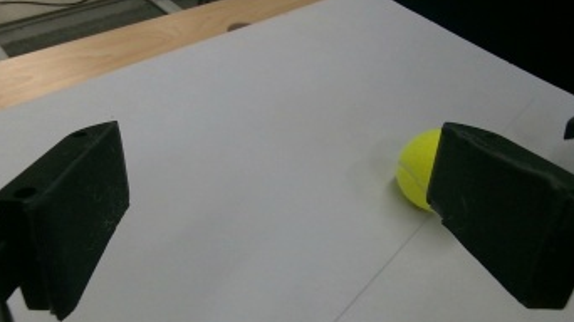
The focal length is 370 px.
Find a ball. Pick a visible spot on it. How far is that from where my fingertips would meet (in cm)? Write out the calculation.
Where the fingertips would meet: pixel (270, 157), depth ~ 10.8 cm
Ball: pixel (418, 168), depth ~ 27.1 cm
Forward = object depth - fingertip depth = 27.1 - 10.8 = 16.3 cm
Right of the fingertips ~ 11.7 cm
Down from the fingertips ~ 0.1 cm
Distance = sqrt(forward**2 + right**2 + down**2) = sqrt(16.3**2 + 11.7**2 + 0.1**2) = 20.1 cm
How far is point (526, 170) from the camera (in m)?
0.071
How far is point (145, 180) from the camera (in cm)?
28.0
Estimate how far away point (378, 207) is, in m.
0.297
